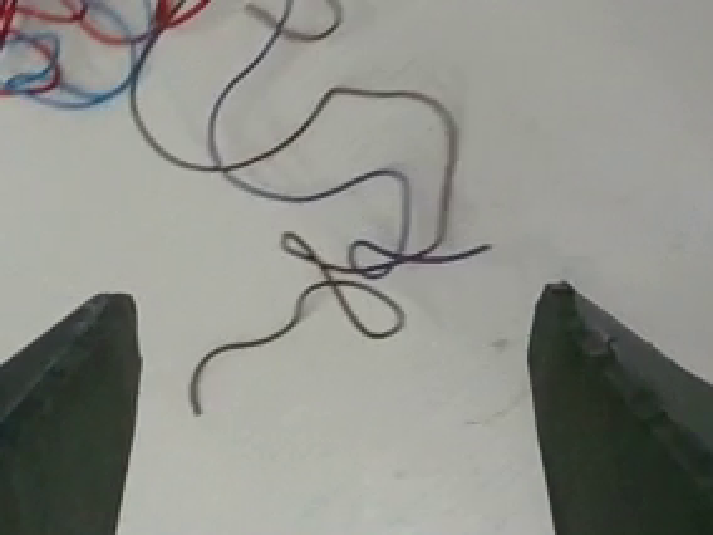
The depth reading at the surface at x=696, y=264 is 0.372 m.
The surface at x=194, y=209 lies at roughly 0.430 m from the camera.
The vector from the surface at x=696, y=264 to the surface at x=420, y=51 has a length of 0.126 m.
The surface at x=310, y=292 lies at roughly 0.415 m from the camera.
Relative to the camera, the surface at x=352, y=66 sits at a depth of 0.409 m.
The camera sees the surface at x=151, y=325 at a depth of 0.436 m.
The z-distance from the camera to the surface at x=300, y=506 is 0.417 m.
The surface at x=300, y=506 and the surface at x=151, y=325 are 0.092 m apart.
